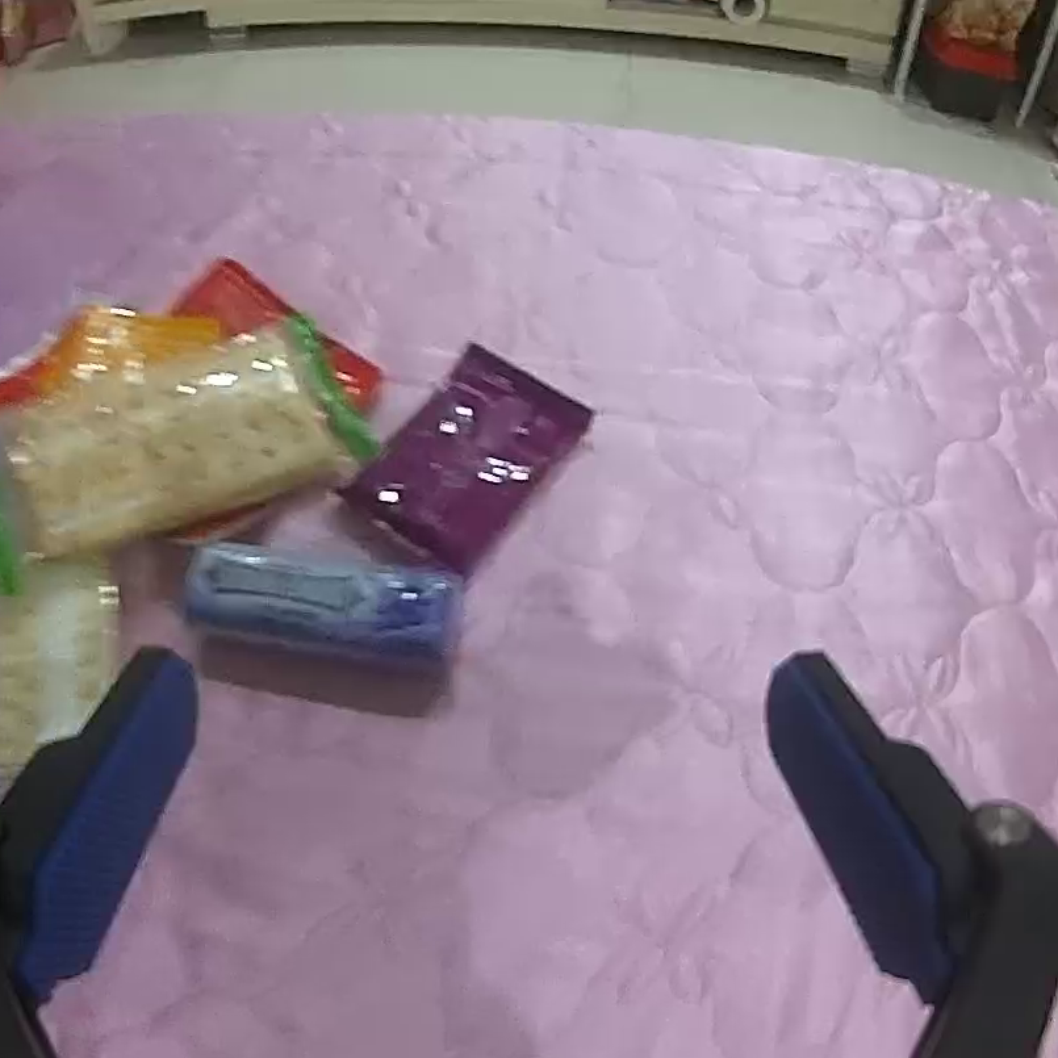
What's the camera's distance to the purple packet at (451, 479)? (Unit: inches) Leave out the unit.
9.8
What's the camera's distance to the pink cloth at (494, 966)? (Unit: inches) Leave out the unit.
6.6
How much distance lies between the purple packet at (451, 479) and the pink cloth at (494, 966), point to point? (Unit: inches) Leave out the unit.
5.6
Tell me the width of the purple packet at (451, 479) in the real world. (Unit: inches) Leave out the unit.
1.8
